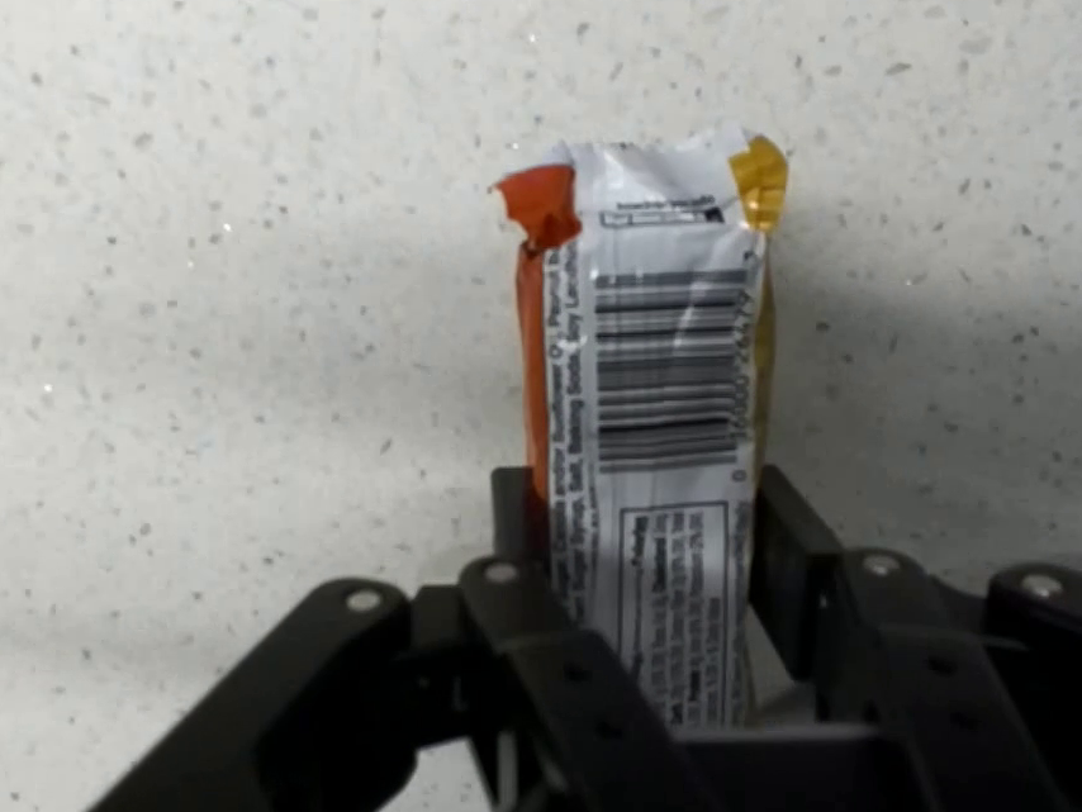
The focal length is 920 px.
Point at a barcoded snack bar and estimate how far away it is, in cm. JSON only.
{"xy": [644, 217], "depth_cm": 13.7}
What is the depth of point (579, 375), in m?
0.144
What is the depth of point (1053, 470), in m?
0.213
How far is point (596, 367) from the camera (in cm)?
14.3
